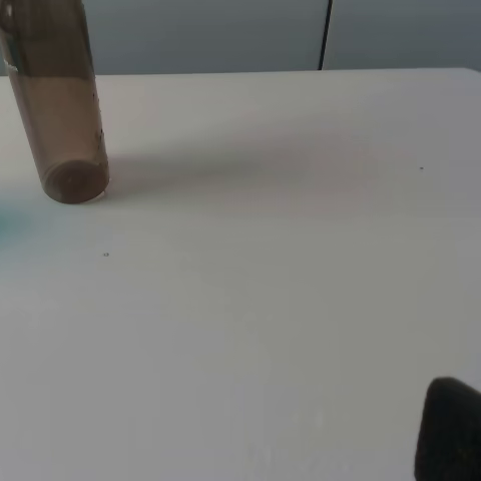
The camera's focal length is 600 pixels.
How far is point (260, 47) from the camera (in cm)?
78.1
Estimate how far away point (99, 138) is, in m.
0.478
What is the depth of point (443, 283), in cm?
43.7
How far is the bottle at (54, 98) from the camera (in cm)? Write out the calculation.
Real size: about 5.8 cm
Endpoints: (17, 105), (96, 92)
Apparent size = sqrt((96 - 17)^2 + (105 - 92)^2) = 80 px
Depth = focal length * real size / apparent size = 600 * 5.8 / 80 = 43.5 cm
